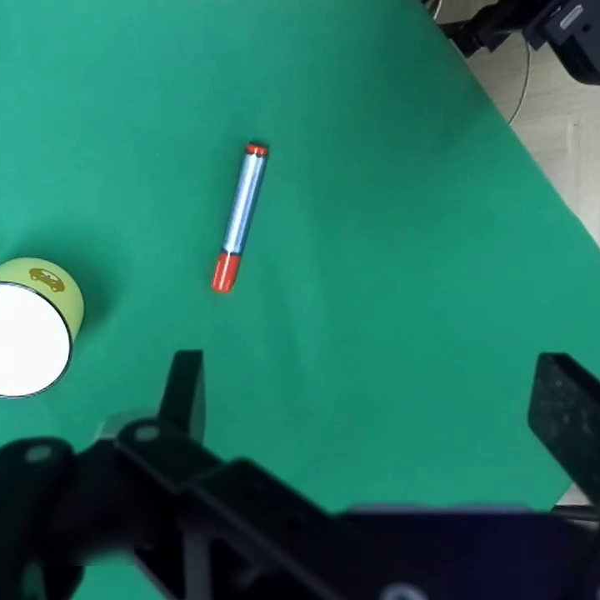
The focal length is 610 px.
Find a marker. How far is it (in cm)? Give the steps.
Position in the image: (256, 157)
Edges: (221, 292), (258, 145)
Size in pixels = √((258 − 221)² + (292 − 145)²) = 152 px
Actual size ≈ 13.0 cm
Depth = focal length × actual size / size in pixels = 610 × 13.0 / 152 = 52.2 cm
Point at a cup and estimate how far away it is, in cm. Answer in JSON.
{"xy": [15, 315], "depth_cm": 45.1}
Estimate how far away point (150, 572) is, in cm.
11.0
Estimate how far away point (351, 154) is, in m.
0.514
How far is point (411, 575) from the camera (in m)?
0.073
